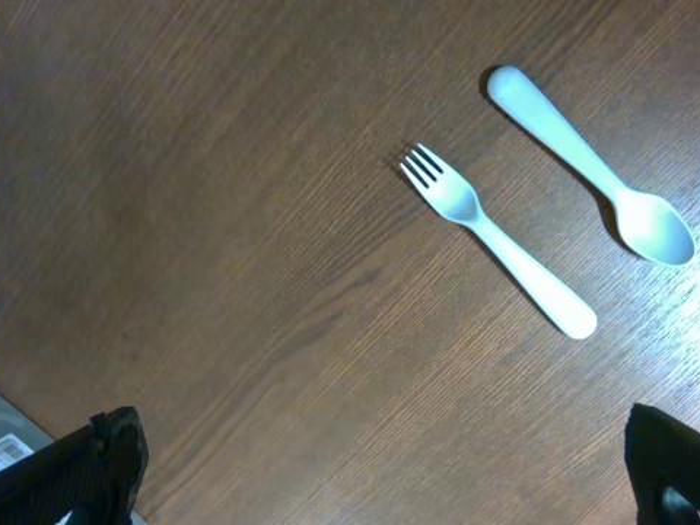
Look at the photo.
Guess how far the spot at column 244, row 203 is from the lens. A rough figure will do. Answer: Somewhere near 0.31 meters.
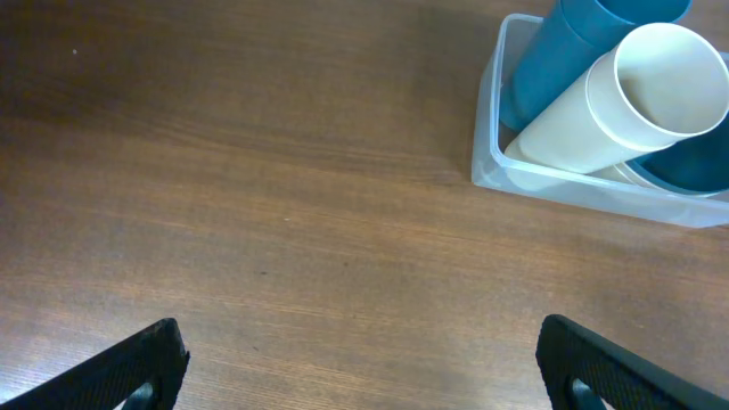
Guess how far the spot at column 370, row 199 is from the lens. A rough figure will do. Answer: Somewhere near 0.44 meters.
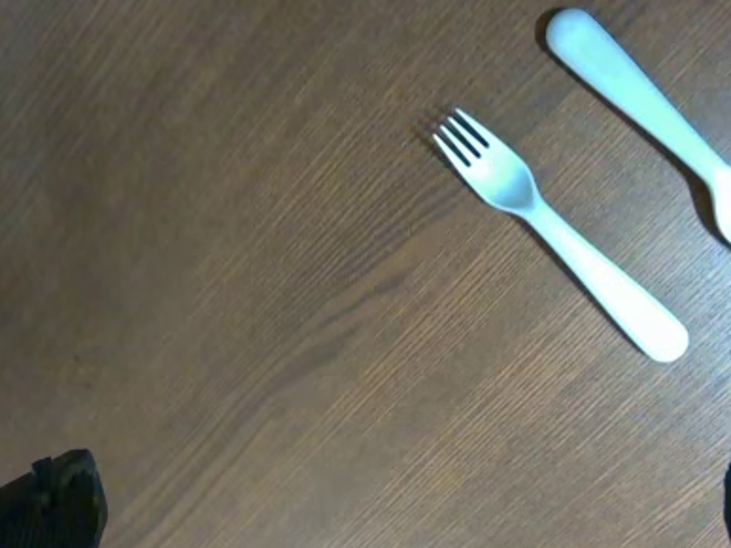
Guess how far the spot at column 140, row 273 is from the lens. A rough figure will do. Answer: Somewhere near 0.33 meters.
